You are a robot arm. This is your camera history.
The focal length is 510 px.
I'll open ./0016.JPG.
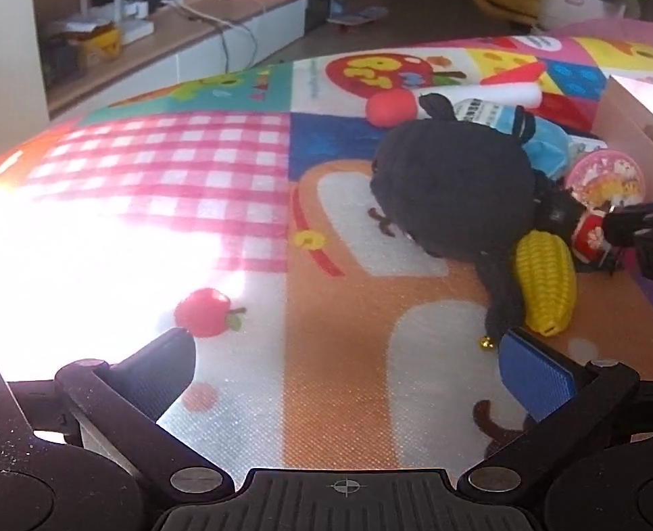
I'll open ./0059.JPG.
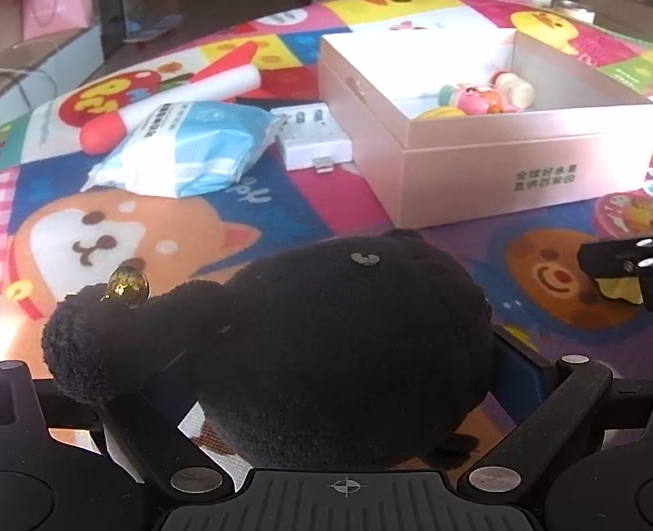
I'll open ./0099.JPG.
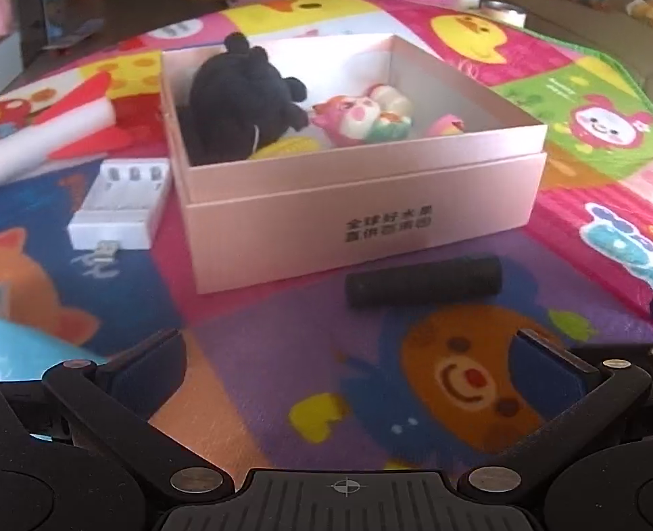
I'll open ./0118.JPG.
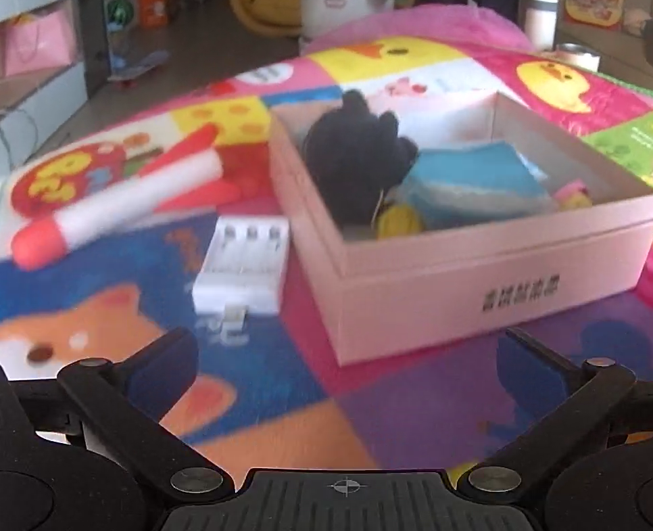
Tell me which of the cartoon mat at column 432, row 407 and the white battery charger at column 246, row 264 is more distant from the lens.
the white battery charger
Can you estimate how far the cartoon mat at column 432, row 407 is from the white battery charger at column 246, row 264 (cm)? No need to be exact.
13 cm
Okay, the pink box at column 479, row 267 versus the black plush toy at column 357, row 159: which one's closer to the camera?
the pink box
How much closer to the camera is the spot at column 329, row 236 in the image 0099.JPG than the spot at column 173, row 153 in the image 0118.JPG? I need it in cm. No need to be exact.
11 cm
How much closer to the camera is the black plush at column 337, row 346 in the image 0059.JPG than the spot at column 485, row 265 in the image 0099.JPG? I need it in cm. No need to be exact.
14 cm
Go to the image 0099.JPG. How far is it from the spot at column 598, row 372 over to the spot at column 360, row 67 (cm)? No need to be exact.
36 cm
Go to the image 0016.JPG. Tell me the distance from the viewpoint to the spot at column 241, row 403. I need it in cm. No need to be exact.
19 cm
